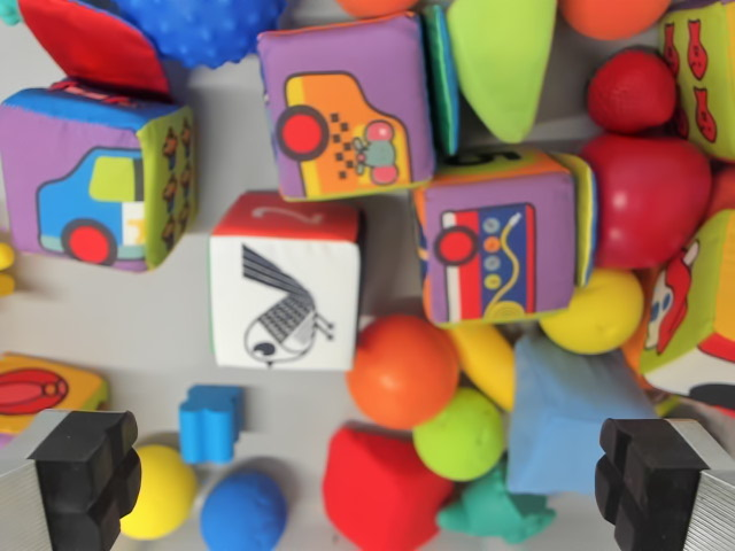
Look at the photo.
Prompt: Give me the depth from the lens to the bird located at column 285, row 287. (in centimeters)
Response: The depth is 30.8 centimeters.

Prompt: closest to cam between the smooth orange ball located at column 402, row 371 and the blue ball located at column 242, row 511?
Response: The smooth orange ball, by the look of it.

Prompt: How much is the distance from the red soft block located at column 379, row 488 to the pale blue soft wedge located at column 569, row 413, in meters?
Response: Somewhere around 0.144 meters.

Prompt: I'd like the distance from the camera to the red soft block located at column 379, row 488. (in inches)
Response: Depth: 15.5 inches.

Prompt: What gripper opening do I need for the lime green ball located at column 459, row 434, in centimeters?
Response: 6.0 centimeters wide.

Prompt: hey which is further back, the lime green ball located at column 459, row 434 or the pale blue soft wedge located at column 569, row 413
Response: The lime green ball is farther.

